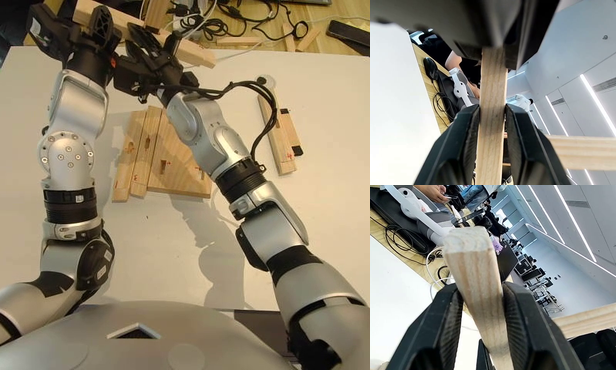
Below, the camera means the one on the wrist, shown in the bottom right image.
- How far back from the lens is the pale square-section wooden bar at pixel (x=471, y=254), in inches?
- About 2.7 inches from the camera.
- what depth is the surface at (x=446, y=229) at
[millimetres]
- The surface at (x=446, y=229) sits about 488 millimetres away.
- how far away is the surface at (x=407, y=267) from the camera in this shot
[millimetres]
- 378 millimetres.
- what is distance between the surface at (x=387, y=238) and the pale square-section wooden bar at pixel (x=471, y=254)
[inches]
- About 17.0 inches apart.
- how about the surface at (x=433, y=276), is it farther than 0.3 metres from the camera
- yes
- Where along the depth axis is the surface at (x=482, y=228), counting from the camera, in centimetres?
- The surface at (x=482, y=228) sits about 7.8 centimetres away.
